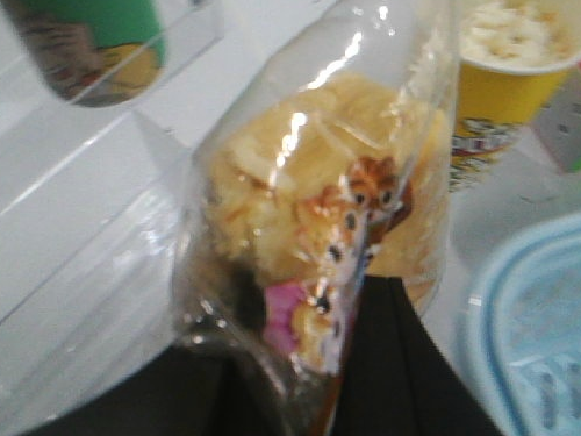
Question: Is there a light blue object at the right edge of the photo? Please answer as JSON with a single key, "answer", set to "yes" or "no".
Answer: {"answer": "yes"}

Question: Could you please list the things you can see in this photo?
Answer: There is a clear plastic bag with yellowish contents held by a dark gripper, a green cylindrical container, a yellow cup, a light blue rounded item and part of a pink item.

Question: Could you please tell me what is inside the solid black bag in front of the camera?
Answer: The bag is actually clear plastic rather than solid black, and something yellowish shows inside it.

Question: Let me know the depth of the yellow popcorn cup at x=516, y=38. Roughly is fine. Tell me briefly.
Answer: Depth: 14 inches.

